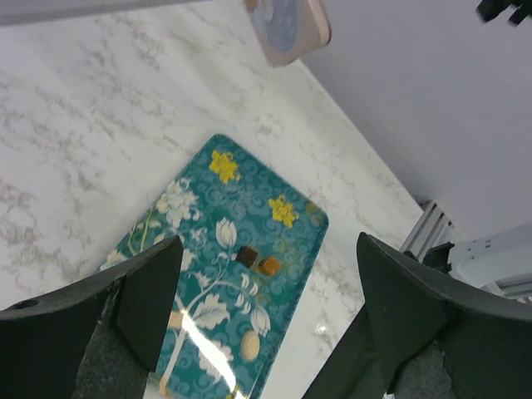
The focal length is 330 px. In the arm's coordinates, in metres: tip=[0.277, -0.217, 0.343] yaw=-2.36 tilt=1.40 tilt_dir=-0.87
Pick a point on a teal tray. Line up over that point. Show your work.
Teal tray: pixel (226, 204)
Spot straight below the gripper: (152, 329)
Error right in the image ≈ 0.083 m
Error up in the image ≈ 0.196 m
Image right, in the arm's axes = (cos(yaw), sin(yaw)) = (cos(-2.36), sin(-2.36)) = (-0.710, -0.704)
Image up, in the arm's axes = (-sin(yaw), cos(yaw)) = (0.704, -0.710)
Move = error right × image right + error up × image up = 0.083 × (-0.710, -0.704) + 0.196 × (0.704, -0.710) = (0.079, -0.198) m
Target = tip + move = (0.277, -0.217) + (0.079, -0.198) = (0.356, -0.415) m
Length of the move = √(0.079² + (-0.198)²) = 0.213 m
Lined up before moving (within 0.02 m)? 0.213 ≥ 0.02, so no
